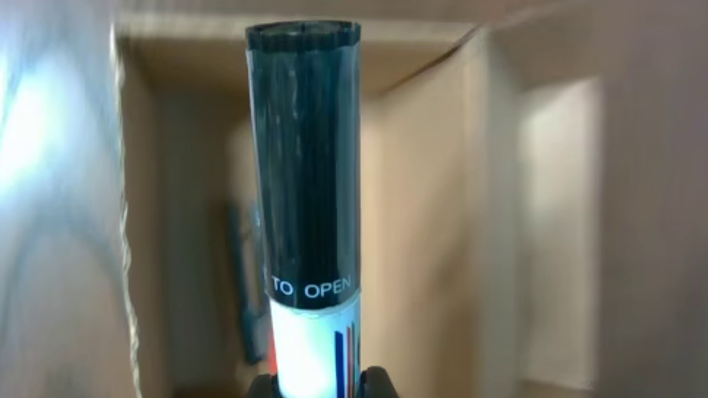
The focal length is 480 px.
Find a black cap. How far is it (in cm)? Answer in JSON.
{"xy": [304, 56], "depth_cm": 6.1}
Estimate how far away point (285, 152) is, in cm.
6.6
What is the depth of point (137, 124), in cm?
19.9
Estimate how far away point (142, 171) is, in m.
0.208
